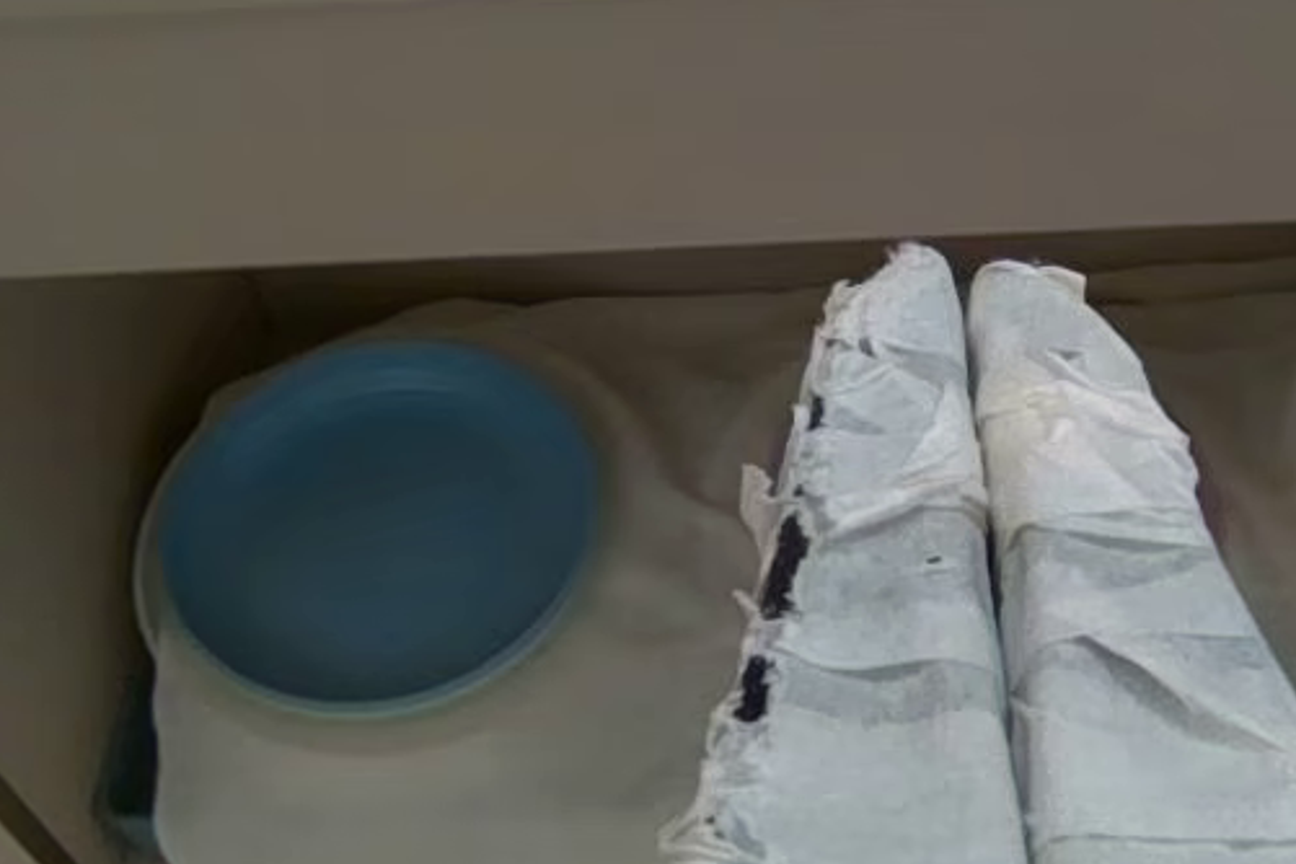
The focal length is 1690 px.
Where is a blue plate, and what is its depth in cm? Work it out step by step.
Pixel: (389, 487)
Edge pixels: (159, 530), (593, 530)
Apparent size = 593 − 159 = 434 px
True size ≈ 19.6 cm
Distance from the camera = focal length × true size / apparent size = 1690 × 19.6 / 434 = 76.3 cm
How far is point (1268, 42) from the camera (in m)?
0.378
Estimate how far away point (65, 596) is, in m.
0.702
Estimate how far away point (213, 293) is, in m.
0.850
